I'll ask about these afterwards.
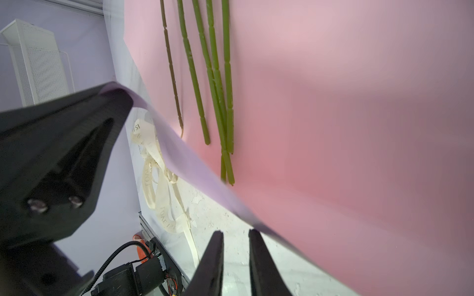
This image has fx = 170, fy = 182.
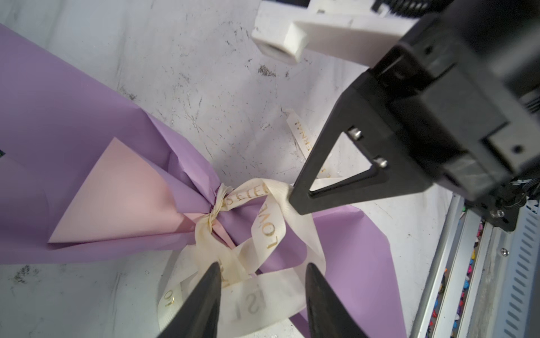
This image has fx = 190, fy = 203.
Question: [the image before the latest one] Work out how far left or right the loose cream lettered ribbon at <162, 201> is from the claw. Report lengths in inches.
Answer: left 5.3 inches

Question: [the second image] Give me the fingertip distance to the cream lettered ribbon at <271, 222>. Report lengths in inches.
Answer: around 1.8 inches

